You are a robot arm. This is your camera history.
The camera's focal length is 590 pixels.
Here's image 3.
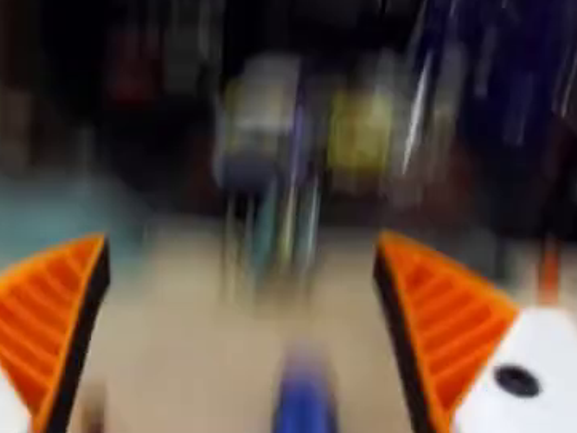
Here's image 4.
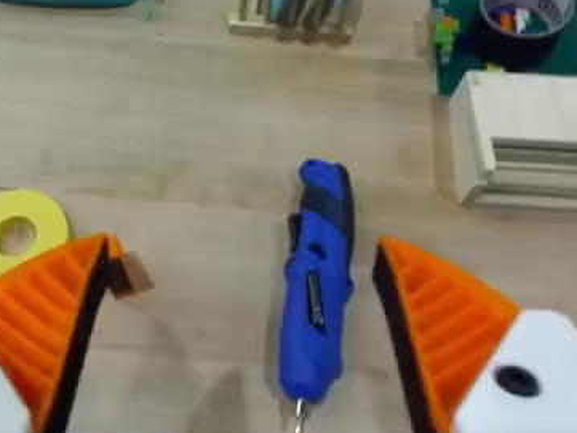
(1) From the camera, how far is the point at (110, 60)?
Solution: 57.8 cm
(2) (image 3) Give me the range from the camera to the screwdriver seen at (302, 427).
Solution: 47.5 cm
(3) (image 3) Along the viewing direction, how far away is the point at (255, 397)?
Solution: 55.2 cm
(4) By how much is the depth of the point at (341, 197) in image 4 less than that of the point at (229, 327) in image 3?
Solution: 15.1 cm
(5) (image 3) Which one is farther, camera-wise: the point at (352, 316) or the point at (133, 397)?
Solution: the point at (352, 316)
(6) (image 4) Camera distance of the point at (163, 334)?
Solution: 46.7 cm
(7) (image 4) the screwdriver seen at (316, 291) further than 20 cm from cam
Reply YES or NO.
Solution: YES
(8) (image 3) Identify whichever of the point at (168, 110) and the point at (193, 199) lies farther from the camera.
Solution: the point at (168, 110)
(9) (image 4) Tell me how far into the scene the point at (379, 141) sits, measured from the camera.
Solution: 56.4 cm
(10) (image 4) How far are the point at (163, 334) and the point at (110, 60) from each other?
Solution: 29.0 cm
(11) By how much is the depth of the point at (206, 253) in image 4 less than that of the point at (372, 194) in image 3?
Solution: 89.0 cm
